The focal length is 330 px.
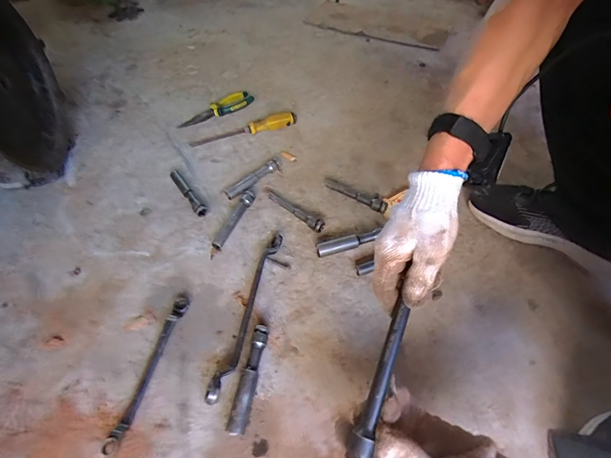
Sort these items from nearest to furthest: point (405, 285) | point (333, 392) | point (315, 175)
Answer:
1. point (405, 285)
2. point (333, 392)
3. point (315, 175)

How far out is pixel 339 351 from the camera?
0.467 m

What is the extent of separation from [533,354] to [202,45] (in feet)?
3.878

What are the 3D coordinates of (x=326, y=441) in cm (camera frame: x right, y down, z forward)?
(2.5, 25.6, 40.0)

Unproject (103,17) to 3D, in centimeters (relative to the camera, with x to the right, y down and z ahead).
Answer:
(-72.7, -76.0, 119.4)

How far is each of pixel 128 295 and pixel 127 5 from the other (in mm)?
1486

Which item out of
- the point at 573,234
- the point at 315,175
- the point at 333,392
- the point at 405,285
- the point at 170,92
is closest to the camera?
the point at 405,285

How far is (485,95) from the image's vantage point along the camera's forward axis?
13.55 inches

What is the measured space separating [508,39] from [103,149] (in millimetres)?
765

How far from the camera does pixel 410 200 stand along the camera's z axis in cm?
36.0

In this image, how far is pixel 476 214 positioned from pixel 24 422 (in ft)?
2.405

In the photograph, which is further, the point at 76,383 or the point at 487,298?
the point at 487,298

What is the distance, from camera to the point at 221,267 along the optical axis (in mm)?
548

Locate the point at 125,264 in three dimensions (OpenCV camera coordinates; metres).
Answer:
(-0.295, 0.058, 0.542)

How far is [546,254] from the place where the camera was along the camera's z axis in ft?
1.887

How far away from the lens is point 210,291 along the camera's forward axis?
0.519 m

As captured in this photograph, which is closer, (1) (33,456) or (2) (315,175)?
(1) (33,456)

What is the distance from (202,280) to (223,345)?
0.371 ft

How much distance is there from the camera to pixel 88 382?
1.424 ft

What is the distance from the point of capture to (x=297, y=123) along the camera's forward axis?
0.798 m

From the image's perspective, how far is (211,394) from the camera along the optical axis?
40.7 cm

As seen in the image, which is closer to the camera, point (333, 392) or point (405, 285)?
point (405, 285)

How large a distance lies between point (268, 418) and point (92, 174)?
590 mm
